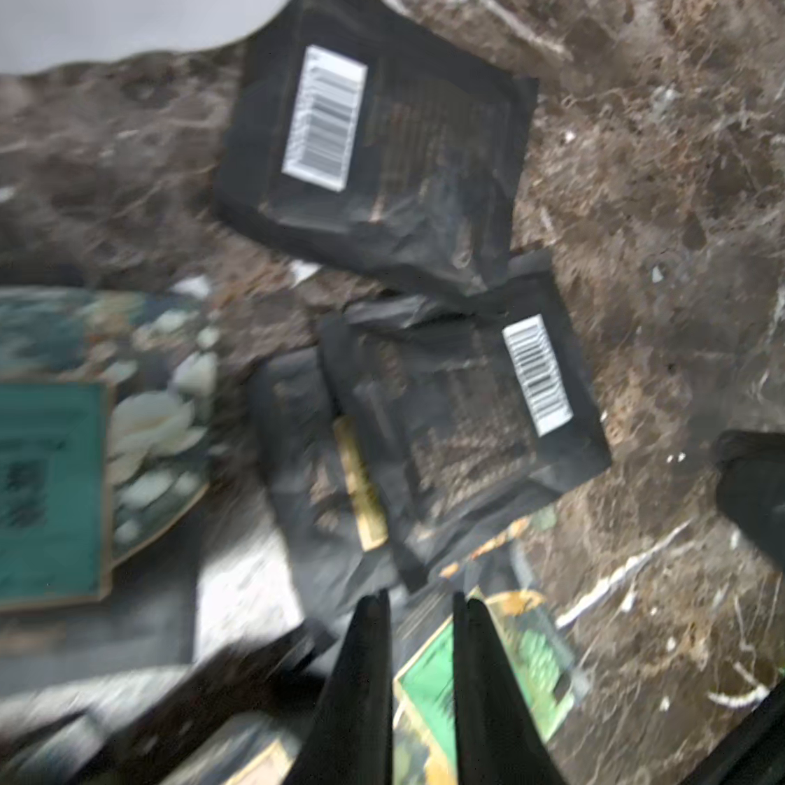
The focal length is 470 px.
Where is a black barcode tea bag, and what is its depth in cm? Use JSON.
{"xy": [374, 150], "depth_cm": 13.7}
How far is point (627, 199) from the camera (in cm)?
18.9
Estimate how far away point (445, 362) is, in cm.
15.3
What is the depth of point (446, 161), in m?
0.147
